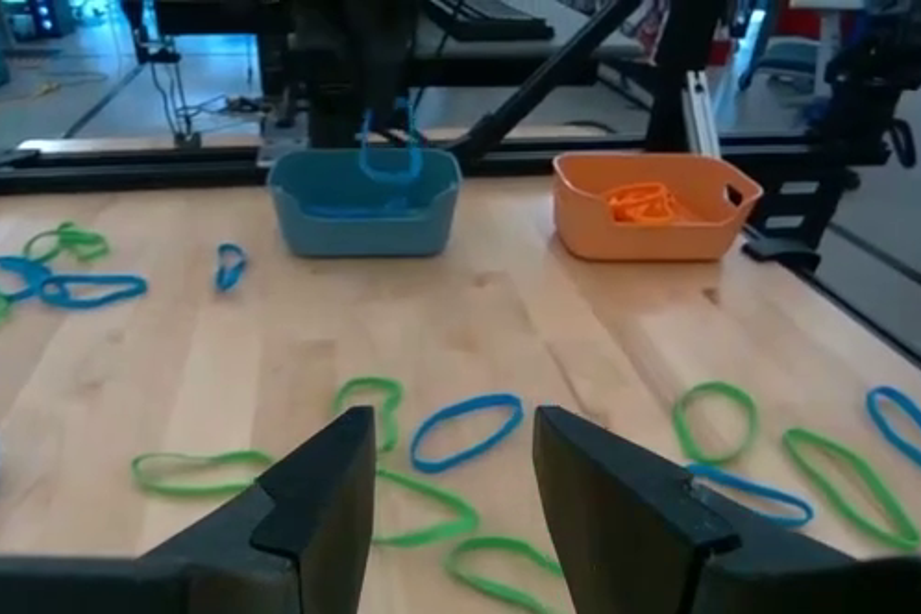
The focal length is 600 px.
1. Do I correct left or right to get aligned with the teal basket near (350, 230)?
Left
